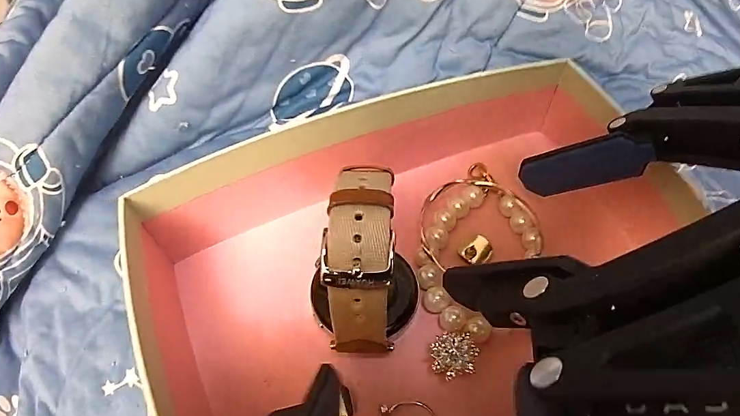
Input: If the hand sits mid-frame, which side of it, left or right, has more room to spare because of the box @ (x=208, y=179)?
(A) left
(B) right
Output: (B) right
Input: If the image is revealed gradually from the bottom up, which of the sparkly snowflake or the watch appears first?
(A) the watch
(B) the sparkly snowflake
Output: (B) the sparkly snowflake
